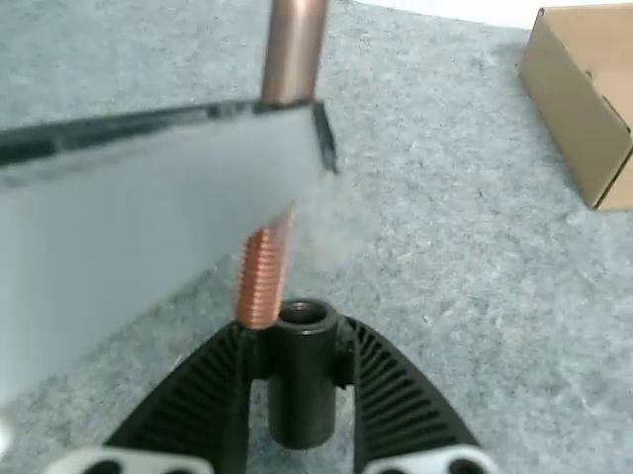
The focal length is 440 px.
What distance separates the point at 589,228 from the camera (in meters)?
0.254

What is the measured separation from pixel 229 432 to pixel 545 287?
0.641 ft

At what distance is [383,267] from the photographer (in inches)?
9.43

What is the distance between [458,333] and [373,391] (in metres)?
0.128

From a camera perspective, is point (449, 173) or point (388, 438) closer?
point (388, 438)

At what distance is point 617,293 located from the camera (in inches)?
8.91

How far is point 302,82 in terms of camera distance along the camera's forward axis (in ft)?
0.265

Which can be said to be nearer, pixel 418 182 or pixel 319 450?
pixel 319 450

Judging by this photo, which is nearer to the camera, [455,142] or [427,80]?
[455,142]

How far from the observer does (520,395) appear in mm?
194

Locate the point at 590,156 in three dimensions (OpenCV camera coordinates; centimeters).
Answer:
(15.3, -4.8, 26.2)

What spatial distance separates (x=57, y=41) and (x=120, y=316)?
0.476 meters

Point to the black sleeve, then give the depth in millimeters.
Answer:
(300,379), 113 millimeters

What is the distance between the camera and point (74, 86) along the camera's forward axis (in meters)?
0.365

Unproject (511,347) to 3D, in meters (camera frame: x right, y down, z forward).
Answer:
(0.085, 0.051, 0.208)

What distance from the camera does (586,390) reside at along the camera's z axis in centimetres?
19.5

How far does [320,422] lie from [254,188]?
0.255 ft

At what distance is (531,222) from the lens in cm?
25.8
